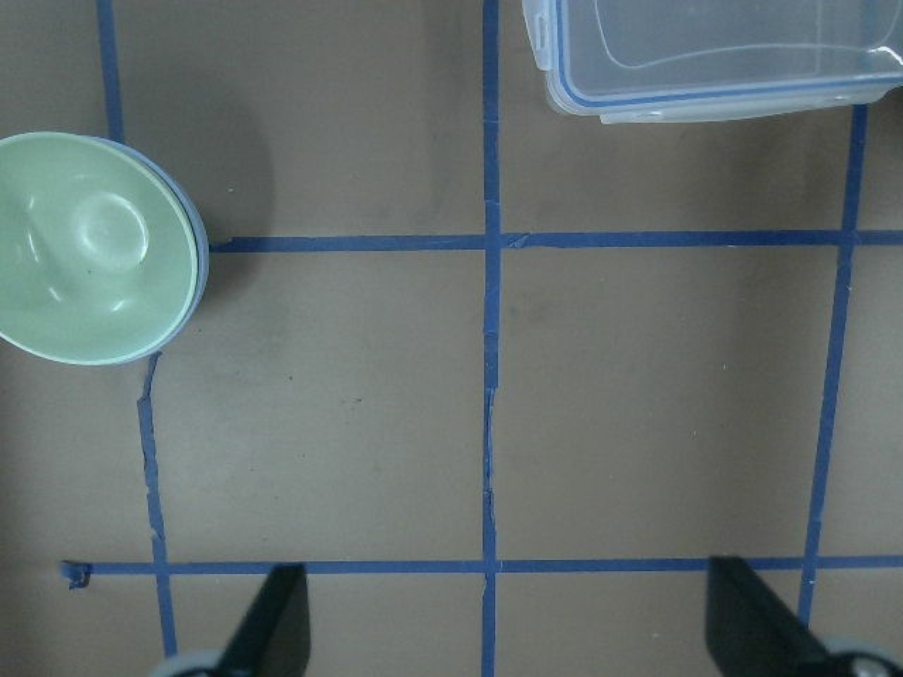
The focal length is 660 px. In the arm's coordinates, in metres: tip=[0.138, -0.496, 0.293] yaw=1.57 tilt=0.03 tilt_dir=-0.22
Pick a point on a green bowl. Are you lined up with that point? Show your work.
Green bowl: at (99, 247)
Spot straight below the gripper: (475, 361)
Gap right in the picture ≈ -0.247 m
Gap up in the picture ≈ 0.086 m
Picture right, in the arm's axes = (cos(yaw), sin(yaw)) = (cos(1.57), sin(1.57)) = (0.001, 1.000)
Picture up, in the arm's axes = (-sin(yaw), cos(yaw)) = (-1.000, 0.001)
Move = gap right · picture right + gap up · picture up = -0.247 · (0.001, 1.000) + 0.086 · (-1.000, 0.001) = (-0.086, -0.247) m
Goal = tip + move = (0.138, -0.496) + (-0.086, -0.247) = (0.052, -0.743) m
Distance to move = √((-0.086)² + (-0.247)²) = 0.262 m
Lined up (within 0.02 m)? 0.262 ≥ 0.02, so no
